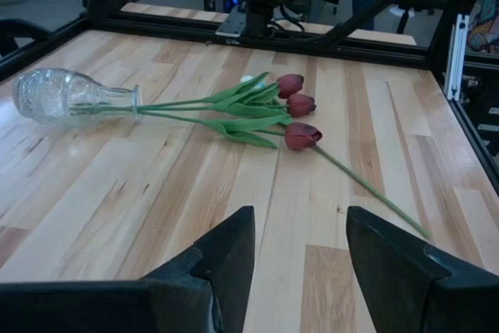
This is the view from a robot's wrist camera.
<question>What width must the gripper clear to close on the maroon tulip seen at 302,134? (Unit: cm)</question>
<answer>3.4 centimetres</answer>
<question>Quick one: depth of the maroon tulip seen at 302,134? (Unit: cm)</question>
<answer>38.5 centimetres</answer>
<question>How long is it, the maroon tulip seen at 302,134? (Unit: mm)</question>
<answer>49 millimetres</answer>
